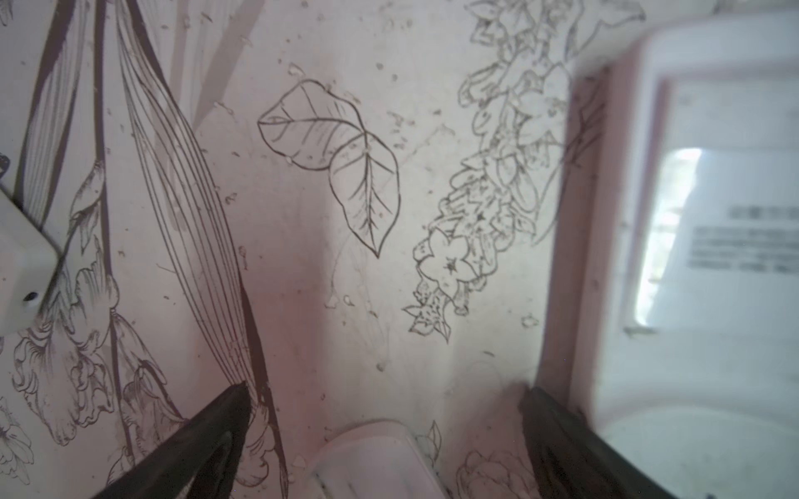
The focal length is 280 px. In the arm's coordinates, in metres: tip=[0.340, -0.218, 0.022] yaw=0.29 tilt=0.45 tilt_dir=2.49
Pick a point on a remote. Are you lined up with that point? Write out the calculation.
Remote: pixel (713, 259)
Going straight down, the gripper lands at: (391, 381)
Offset right in the image ≈ 0.084 m
Offset up in the image ≈ 0.050 m
Image right, in the arm's axes = (cos(yaw), sin(yaw)) = (cos(0.29), sin(0.29)) = (0.958, 0.286)
Image up, in the arm's axes = (-sin(yaw), cos(yaw)) = (-0.286, 0.958)
Move = offset right * image right + offset up * image up = 0.084 * (0.958, 0.286) + 0.050 * (-0.286, 0.958) = (0.066, 0.072) m
Goal = tip + move = (0.340, -0.218) + (0.066, 0.072) = (0.406, -0.146) m
Distance to move = sqrt(0.066^2 + 0.072^2) = 0.098 m
Lined up (within 0.02 m)? 0.098 >= 0.02, so no
